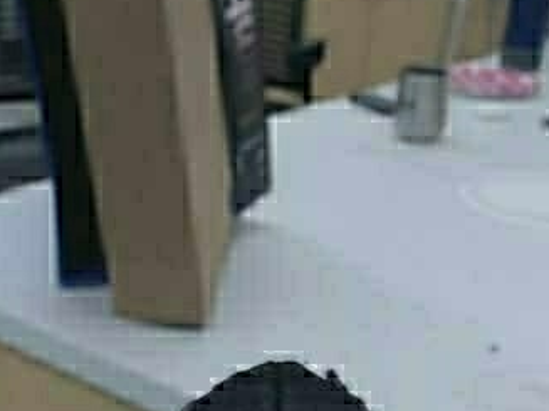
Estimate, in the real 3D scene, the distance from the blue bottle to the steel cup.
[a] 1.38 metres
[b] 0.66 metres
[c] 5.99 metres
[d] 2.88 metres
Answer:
b
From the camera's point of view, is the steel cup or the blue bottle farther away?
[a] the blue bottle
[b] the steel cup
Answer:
a
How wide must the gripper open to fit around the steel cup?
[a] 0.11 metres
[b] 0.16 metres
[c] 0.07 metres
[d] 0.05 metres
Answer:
c
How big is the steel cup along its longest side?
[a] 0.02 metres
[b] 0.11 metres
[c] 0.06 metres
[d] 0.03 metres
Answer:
b
